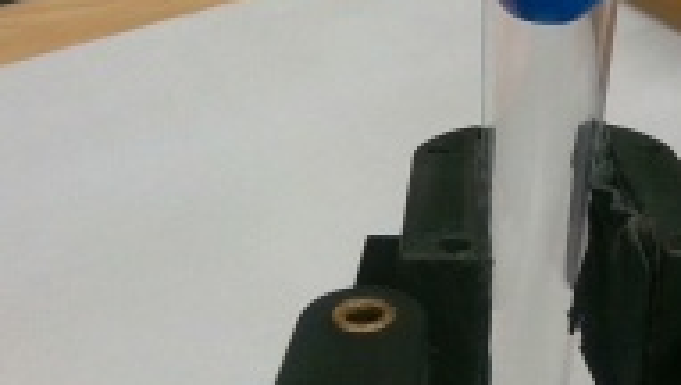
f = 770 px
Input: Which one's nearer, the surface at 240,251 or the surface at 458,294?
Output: surface at 458,294
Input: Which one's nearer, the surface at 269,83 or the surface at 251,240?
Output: surface at 251,240
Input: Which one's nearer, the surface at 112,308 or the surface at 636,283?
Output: surface at 636,283
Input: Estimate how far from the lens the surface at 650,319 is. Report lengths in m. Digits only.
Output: 0.072
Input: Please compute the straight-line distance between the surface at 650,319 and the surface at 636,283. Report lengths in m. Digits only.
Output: 0.004
